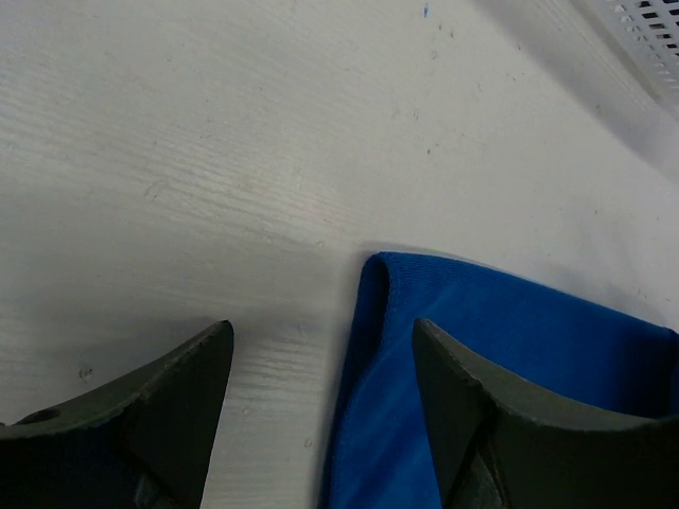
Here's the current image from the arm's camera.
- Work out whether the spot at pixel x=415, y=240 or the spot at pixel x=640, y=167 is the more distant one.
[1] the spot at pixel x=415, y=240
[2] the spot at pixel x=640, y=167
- [2] the spot at pixel x=640, y=167
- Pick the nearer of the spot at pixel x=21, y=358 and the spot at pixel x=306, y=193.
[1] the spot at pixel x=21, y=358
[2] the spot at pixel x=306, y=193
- [1] the spot at pixel x=21, y=358
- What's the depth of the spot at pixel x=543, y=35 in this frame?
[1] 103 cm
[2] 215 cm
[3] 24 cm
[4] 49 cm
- [3] 24 cm
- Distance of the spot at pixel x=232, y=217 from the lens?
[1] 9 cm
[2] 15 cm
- [2] 15 cm
